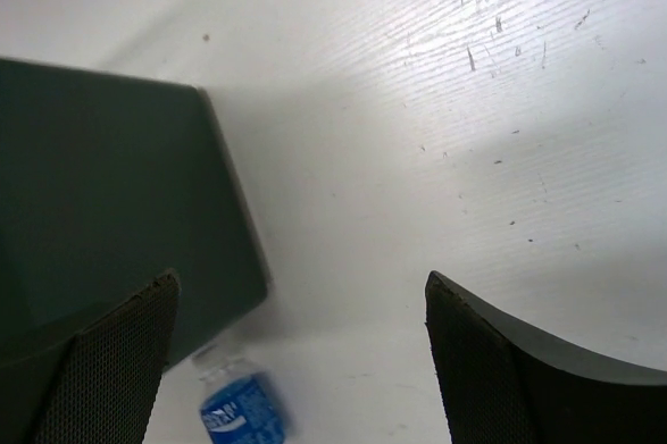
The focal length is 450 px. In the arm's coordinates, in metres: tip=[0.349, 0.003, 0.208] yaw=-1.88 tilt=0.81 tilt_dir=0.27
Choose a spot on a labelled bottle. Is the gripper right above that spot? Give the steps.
Labelled bottle: at (240, 417)
Going straight down, the gripper lands at: (449, 199)
Gap right in the picture ≈ -0.165 m
Gap up in the picture ≈ -0.213 m
Picture right, in the arm's axes = (cos(yaw), sin(yaw)) = (cos(-1.88), sin(-1.88)) = (-0.304, -0.953)
Picture up, in the arm's axes = (-sin(yaw), cos(yaw)) = (0.953, -0.304)
Move = gap right × picture right + gap up × picture up = -0.165 × (-0.304, -0.953) + (-0.213) × (0.953, -0.304) = (-0.153, 0.222) m
Goal = tip + move = (0.349, 0.003) + (-0.153, 0.222) = (0.196, 0.225) m
Length of the move = √((-0.153)² + 0.222²) = 0.270 m
Lined up (within 0.02 m)? 0.270 ≥ 0.02, so no
